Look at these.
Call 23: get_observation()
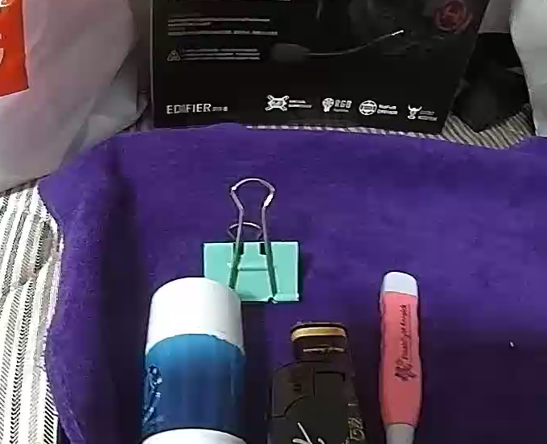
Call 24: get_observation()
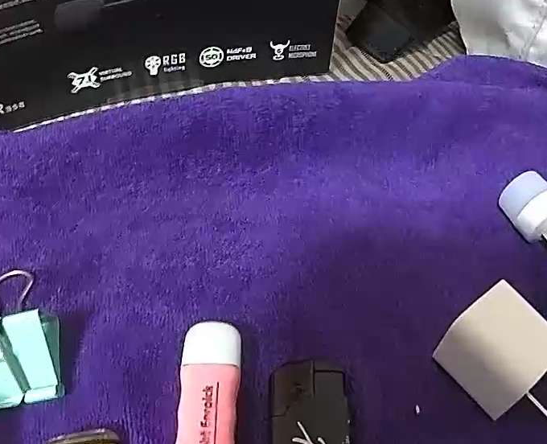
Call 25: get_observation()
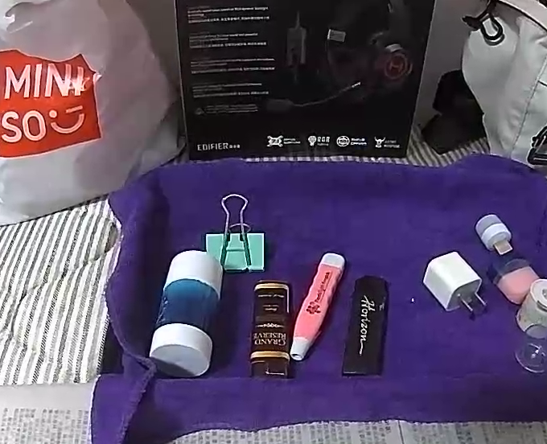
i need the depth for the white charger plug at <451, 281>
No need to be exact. 12 inches
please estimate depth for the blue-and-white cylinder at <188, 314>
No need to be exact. 11 inches
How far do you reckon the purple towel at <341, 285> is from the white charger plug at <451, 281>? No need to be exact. 3 inches
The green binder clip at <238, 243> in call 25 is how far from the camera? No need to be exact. 14 inches
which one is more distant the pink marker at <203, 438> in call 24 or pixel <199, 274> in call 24 pixel <199, 274> in call 24
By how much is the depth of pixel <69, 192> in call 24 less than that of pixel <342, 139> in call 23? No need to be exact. 4 inches
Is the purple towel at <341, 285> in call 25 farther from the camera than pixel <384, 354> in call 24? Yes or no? yes
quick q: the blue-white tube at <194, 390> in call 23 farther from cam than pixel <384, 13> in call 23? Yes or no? no
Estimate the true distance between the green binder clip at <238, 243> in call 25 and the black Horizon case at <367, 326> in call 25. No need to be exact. 4 inches
